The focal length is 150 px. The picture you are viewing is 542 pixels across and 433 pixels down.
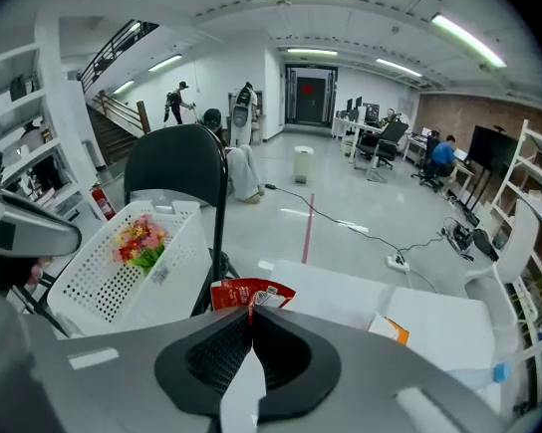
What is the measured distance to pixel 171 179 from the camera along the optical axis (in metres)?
0.362

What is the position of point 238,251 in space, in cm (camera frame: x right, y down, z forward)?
(-22.0, 23.9, 99.3)

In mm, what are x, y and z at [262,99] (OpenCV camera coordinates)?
(-133, -2811, 3150)

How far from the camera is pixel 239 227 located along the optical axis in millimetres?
1186

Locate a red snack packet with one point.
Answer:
(250, 294)

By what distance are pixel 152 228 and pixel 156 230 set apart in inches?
0.55

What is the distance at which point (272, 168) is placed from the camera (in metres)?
2.237

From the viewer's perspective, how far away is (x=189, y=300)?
0.980ft

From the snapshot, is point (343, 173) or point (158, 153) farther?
point (343, 173)

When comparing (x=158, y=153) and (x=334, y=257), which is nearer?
(x=158, y=153)

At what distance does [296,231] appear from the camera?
1.181 meters

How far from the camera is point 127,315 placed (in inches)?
4.63

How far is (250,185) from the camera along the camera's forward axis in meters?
1.387

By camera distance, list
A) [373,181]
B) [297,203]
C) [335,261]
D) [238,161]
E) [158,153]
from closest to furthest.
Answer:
1. [158,153]
2. [335,261]
3. [238,161]
4. [297,203]
5. [373,181]

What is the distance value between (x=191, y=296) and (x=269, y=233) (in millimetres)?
860

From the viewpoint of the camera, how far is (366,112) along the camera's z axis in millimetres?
2238

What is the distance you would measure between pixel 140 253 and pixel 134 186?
27.6 centimetres

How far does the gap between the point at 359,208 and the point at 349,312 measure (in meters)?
1.430
